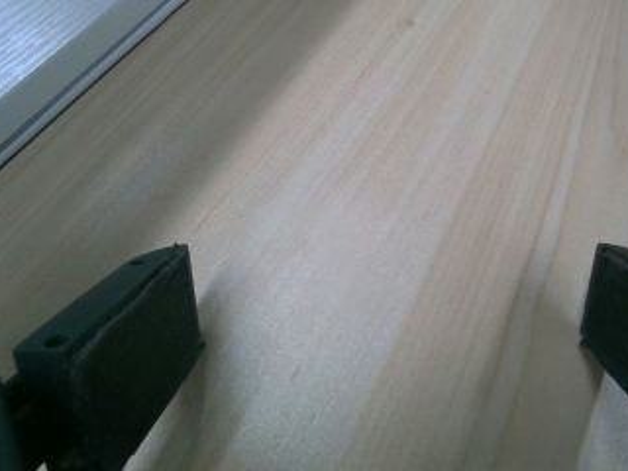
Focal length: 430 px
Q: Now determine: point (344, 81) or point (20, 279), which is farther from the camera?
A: point (344, 81)
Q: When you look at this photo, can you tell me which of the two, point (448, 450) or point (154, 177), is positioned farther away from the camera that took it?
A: point (154, 177)
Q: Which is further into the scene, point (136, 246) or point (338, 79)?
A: point (338, 79)
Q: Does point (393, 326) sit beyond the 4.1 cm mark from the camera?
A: yes
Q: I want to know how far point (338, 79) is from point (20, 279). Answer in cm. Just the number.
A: 10.4
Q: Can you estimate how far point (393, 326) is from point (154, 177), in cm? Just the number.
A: 7.8
